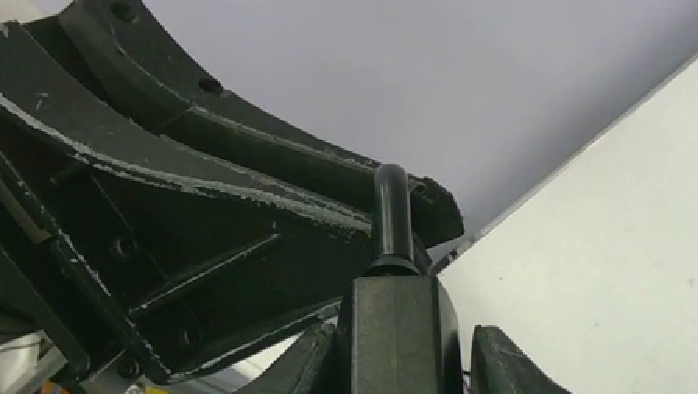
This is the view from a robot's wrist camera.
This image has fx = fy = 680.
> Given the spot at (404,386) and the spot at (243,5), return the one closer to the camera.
The nearer one is the spot at (404,386).
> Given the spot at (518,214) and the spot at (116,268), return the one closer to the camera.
The nearer one is the spot at (116,268).
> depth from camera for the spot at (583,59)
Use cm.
About 76.5 cm from the camera.
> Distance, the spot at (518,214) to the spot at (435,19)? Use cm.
Roughly 25.0 cm in a straight line.
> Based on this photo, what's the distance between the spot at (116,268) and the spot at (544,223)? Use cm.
Best guess: 64.5 cm.
